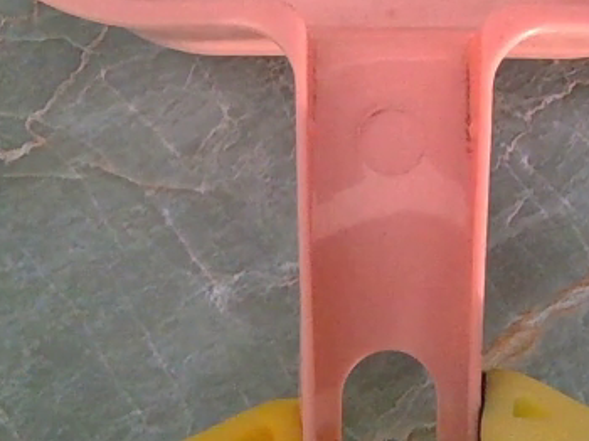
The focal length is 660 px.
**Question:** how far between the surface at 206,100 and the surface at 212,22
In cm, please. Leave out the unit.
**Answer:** 4.4

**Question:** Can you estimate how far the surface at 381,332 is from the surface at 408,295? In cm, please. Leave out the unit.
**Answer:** 0.6

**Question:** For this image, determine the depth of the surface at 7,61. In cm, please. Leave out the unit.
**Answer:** 13.8

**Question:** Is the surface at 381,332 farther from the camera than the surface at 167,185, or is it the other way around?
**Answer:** surface at 167,185

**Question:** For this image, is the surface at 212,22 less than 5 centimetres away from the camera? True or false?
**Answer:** False

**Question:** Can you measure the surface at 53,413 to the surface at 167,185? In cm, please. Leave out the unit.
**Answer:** 5.1

